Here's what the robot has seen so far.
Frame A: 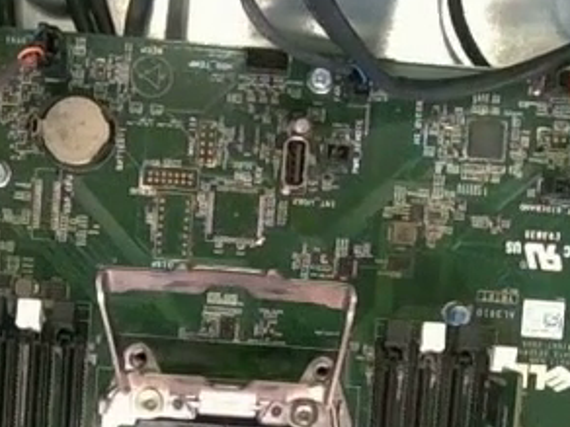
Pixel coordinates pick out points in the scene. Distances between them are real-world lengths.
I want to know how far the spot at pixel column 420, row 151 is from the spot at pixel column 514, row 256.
4.4 cm.
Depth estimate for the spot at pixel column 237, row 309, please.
23.7 cm.
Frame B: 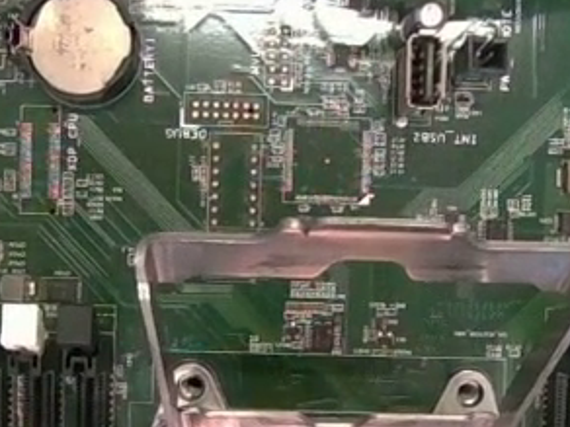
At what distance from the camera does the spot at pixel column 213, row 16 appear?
16.1 cm.
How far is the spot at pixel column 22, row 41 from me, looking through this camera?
15.2 cm.
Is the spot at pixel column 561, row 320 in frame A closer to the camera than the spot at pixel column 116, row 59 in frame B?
Nope.
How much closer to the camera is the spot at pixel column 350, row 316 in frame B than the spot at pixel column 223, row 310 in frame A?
8.0 cm.
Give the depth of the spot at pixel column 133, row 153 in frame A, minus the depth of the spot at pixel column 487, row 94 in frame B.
7.9 cm.
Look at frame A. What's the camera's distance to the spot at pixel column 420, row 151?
24.2 cm.
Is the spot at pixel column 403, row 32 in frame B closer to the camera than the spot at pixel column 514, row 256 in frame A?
Yep.
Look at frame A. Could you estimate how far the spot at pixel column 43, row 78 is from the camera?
24.1 cm.
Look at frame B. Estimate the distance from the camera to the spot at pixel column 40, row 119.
15.8 cm.
